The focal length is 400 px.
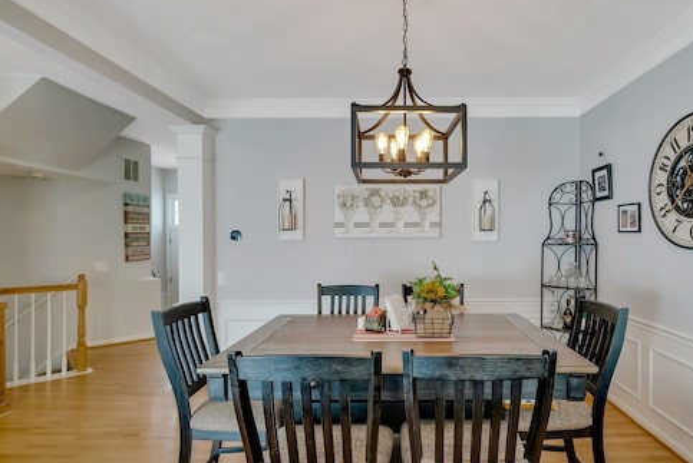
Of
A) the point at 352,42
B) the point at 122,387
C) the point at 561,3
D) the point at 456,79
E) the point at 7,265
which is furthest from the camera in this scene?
the point at 7,265

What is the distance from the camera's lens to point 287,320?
273cm

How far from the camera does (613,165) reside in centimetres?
316

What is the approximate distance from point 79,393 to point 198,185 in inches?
84.7

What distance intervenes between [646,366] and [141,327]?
5.85 m

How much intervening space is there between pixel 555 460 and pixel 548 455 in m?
0.09

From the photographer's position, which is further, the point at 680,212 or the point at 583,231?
the point at 583,231

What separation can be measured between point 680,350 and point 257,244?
3.51m

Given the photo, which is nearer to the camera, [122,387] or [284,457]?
[284,457]

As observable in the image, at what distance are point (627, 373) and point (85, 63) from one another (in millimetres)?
4329

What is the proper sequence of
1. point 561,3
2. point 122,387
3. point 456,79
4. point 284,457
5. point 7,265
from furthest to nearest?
point 7,265, point 122,387, point 456,79, point 561,3, point 284,457

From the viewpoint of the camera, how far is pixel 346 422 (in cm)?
134

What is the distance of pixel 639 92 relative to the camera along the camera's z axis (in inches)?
112

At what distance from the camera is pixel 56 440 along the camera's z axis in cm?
296

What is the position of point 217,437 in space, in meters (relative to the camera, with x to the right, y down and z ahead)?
(-0.60, 0.98, 1.94)

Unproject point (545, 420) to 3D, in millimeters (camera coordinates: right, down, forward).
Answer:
(704, 666, 1318)

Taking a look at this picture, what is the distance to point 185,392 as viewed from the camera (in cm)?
200

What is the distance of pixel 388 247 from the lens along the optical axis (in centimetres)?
393

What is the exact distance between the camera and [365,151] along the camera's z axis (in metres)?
3.78

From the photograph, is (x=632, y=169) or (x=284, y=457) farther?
(x=632, y=169)

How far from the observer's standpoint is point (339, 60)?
10.1 ft

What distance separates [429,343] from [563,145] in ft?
9.18

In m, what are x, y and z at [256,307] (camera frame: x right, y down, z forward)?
(-0.86, 0.76, 4.05)
